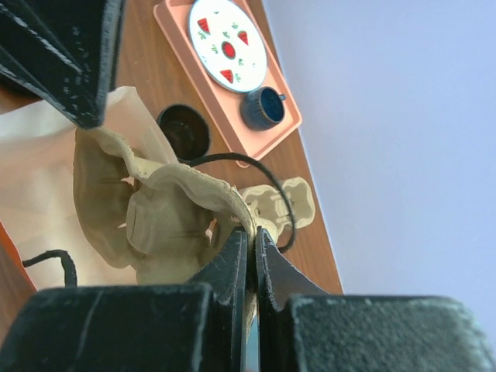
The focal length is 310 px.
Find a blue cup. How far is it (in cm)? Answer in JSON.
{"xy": [262, 108], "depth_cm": 60.1}
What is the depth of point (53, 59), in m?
0.126
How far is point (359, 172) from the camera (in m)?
0.727
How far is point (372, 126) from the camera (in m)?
0.684
